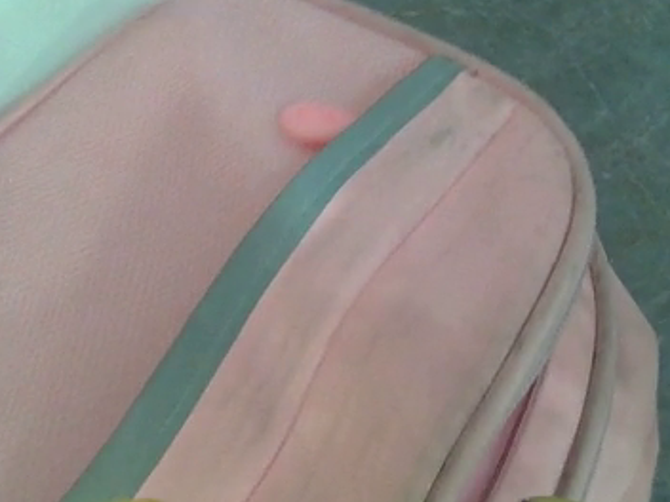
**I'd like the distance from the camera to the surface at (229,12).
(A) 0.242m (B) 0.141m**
A

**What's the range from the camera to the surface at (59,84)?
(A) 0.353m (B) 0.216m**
B

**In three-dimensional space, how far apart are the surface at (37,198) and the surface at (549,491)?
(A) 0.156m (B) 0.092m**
A

